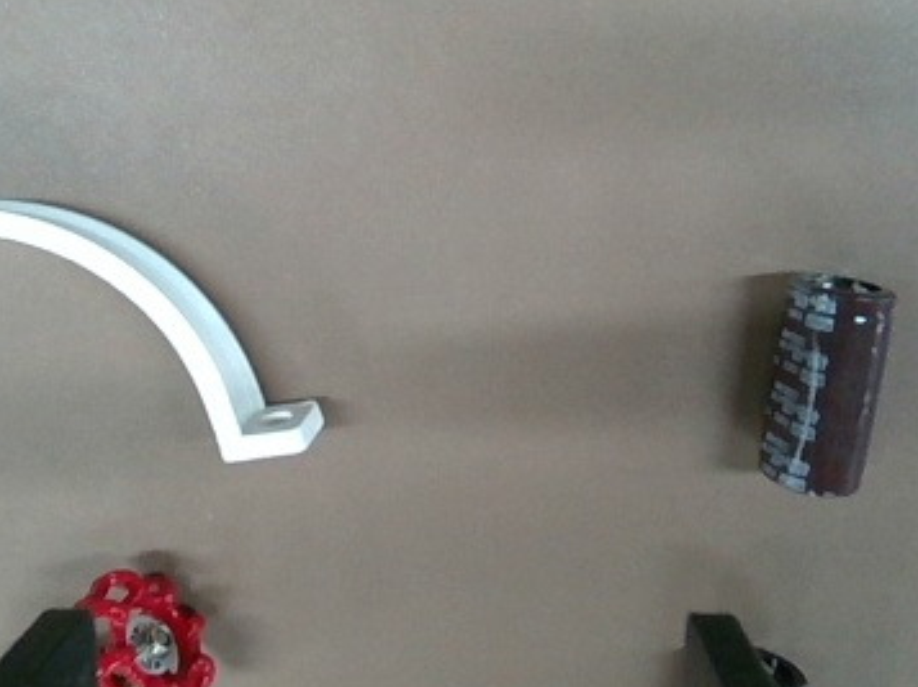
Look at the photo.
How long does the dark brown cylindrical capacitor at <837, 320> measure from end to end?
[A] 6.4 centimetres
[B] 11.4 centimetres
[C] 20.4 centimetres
A
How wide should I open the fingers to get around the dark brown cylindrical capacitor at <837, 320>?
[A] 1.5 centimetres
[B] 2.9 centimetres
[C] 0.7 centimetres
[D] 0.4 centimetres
B
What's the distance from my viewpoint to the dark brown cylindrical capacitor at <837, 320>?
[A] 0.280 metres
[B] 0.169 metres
A
